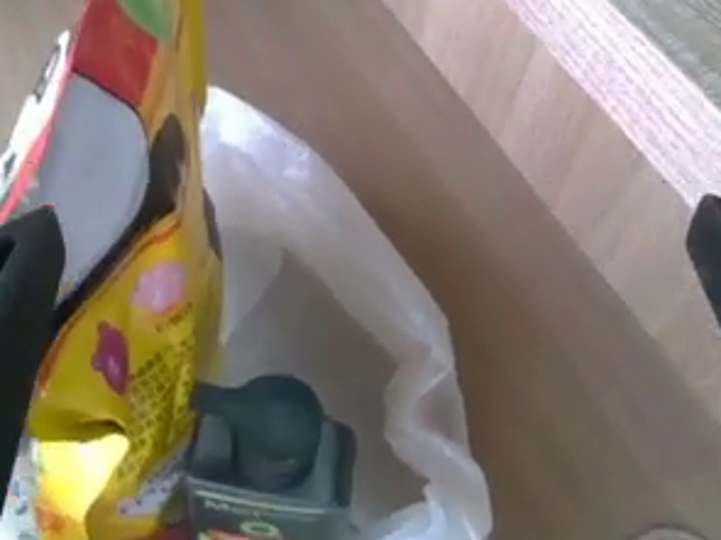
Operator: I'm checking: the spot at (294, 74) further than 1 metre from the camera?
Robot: no
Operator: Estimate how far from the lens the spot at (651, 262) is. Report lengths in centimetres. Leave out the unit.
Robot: 45.0
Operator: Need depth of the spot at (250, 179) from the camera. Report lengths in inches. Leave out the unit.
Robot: 16.7
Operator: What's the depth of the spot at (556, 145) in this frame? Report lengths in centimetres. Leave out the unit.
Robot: 49.4
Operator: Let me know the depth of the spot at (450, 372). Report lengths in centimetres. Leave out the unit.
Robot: 42.8
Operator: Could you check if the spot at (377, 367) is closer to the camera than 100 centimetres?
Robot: yes
